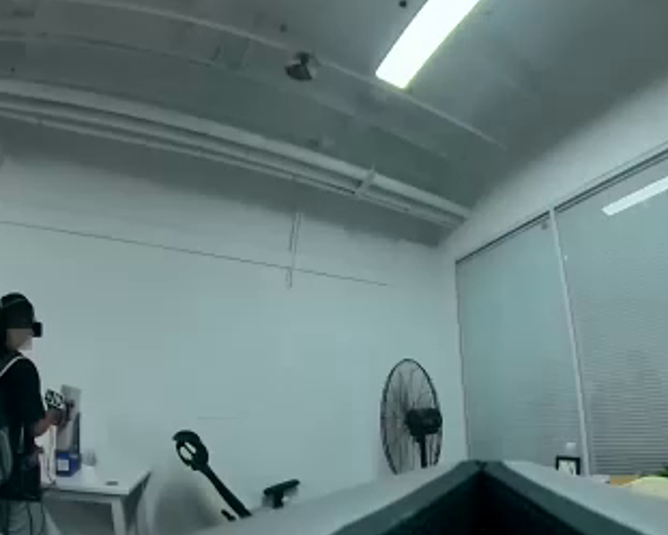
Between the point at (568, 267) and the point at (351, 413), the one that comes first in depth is the point at (568, 267).
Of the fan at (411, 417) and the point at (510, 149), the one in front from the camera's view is the fan at (411, 417).
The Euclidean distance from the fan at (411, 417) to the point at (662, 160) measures 2.05 meters.
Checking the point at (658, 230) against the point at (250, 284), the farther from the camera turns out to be the point at (250, 284).
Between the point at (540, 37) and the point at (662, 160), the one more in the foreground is the point at (662, 160).
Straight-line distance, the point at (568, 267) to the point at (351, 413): 1.80 meters.
